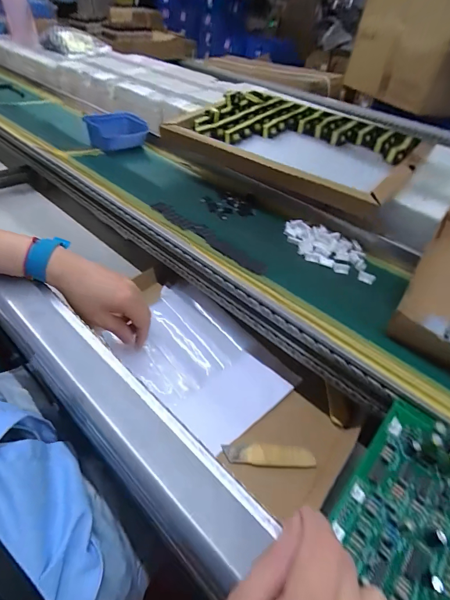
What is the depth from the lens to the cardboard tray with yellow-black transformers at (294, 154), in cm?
56.6
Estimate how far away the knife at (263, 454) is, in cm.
35.2
